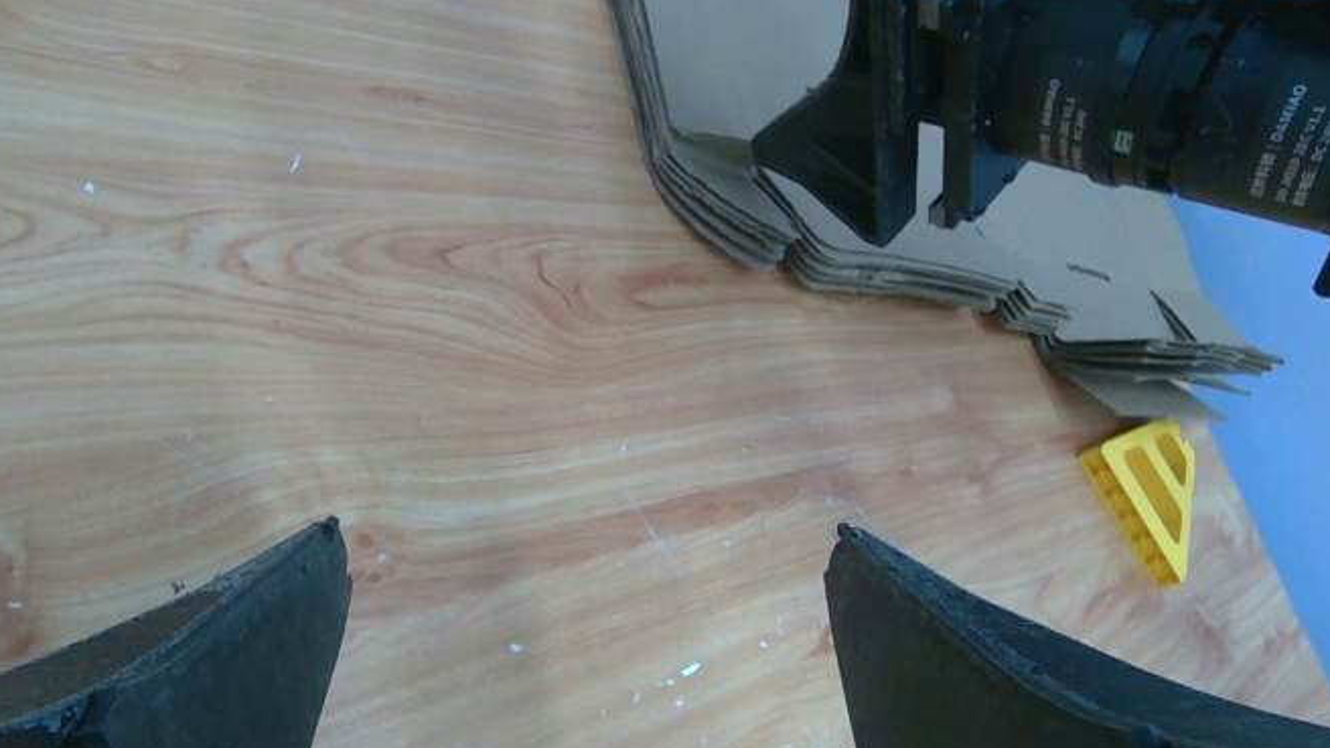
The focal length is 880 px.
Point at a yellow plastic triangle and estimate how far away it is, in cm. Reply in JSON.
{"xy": [1138, 465], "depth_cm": 54.5}
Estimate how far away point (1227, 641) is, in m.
0.563
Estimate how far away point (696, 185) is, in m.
0.380
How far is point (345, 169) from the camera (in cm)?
29.9
